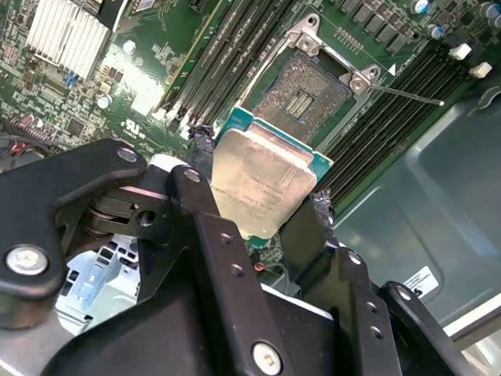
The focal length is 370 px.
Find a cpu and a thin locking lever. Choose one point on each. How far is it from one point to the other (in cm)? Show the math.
Cpu: at (260, 179), depth ≈ 14.4 cm
Thin locking lever: at (411, 95), depth ≈ 25.5 cm
Difference in the image plane ≈ 13.6 cm
Depth difference = 25.5 − 14.4 = 11.1 cm
Total distance = √(difference in the image plane² + depth difference²) = √(13.6² + 11.1²) = 17.6 cm
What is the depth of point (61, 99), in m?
0.273
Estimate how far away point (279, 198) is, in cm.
14.8
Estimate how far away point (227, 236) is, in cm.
8.7
